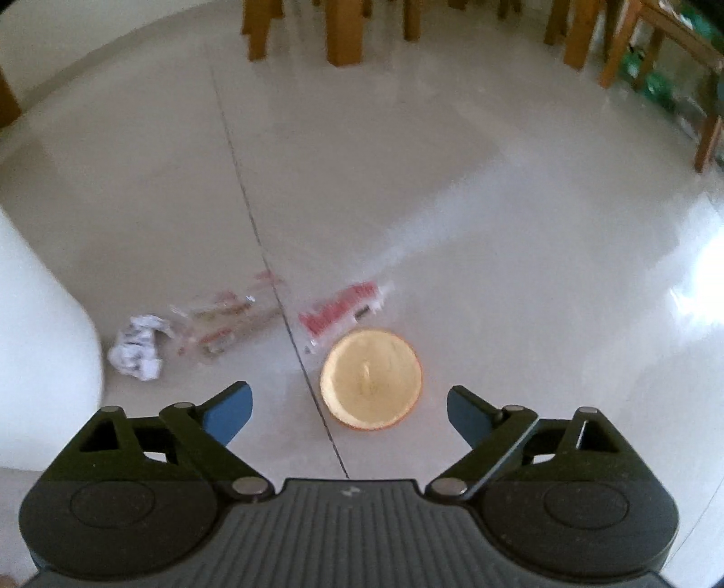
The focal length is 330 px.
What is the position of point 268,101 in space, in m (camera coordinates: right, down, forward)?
(-0.143, -0.389, 0.522)

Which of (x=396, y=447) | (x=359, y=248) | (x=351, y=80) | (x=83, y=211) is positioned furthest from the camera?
(x=351, y=80)

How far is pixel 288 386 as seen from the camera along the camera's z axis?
298mm

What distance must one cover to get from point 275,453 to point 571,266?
408 millimetres

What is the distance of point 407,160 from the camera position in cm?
43.2

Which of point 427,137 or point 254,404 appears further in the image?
point 427,137

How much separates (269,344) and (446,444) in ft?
0.629

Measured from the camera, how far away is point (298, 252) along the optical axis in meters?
0.363

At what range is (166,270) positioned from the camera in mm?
358

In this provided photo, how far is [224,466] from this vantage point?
63 mm

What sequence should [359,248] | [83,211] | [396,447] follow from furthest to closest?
[83,211] > [359,248] > [396,447]

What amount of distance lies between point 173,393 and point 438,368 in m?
0.261

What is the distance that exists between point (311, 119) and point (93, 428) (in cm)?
54.4

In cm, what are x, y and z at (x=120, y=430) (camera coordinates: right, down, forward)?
(-5.8, 3.1, 6.7)

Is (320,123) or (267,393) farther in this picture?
(320,123)

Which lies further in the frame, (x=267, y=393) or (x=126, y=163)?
(x=126, y=163)

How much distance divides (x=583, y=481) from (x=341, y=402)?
22.0cm

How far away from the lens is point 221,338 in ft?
1.048

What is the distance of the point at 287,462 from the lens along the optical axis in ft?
0.878

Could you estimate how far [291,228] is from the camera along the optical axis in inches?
14.94

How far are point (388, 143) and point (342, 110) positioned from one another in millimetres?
125

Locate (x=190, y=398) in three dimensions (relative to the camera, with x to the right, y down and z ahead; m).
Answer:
(-0.151, 0.087, 0.292)

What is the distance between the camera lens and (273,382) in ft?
0.984
